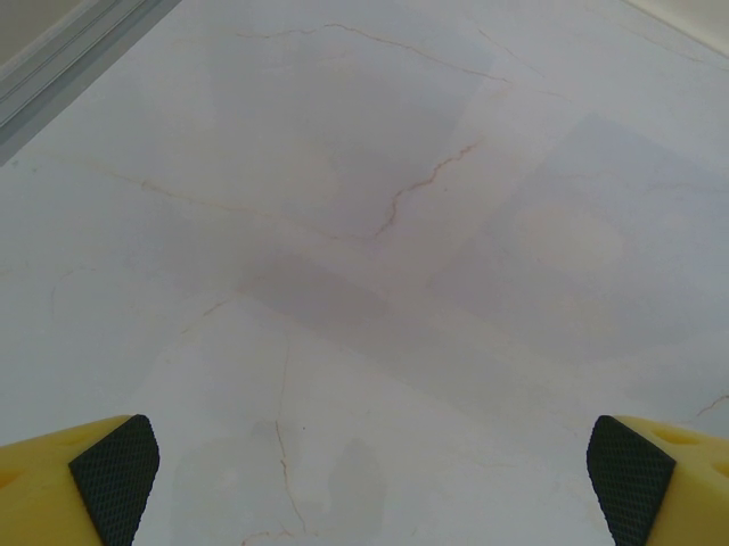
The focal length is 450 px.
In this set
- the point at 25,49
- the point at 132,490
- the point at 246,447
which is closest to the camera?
the point at 132,490

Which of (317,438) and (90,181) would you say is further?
(90,181)

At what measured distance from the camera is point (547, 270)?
0.861 feet

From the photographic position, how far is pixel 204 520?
0.604ft

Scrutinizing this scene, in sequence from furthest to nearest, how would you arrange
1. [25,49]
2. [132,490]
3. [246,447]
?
[25,49], [246,447], [132,490]

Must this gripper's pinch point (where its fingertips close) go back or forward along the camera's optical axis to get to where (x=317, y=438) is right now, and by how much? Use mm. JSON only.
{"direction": "forward", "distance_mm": 111}

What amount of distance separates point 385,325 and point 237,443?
8.9 centimetres

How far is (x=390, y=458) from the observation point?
0.680ft

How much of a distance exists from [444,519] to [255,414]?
9.8 cm

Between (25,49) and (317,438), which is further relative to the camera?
(25,49)

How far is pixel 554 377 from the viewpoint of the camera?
0.783 feet

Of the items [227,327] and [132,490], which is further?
[227,327]

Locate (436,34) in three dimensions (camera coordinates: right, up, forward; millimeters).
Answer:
(51, 170, 317)

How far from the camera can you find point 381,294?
0.24 m

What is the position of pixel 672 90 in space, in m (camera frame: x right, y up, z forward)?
(0.241, 0.143, 0.347)

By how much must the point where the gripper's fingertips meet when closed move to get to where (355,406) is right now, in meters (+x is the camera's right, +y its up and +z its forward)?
(-0.006, -0.029, 0.119)

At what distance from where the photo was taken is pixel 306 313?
0.22 m

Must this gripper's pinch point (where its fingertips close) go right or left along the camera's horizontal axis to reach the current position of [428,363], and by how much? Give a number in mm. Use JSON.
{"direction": "right", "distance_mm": 31}

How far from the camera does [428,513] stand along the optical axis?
20.2cm

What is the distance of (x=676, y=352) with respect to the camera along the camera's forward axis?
10.24 inches

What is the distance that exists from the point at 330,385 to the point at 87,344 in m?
0.11

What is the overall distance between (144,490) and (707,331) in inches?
12.26

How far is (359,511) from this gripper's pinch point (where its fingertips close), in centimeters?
12.6

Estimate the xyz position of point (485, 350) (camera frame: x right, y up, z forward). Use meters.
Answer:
(0.064, -0.042, 0.236)

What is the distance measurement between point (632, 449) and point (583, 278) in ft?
0.68

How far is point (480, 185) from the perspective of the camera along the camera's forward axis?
27.5cm

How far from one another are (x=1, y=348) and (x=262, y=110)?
17.6 cm
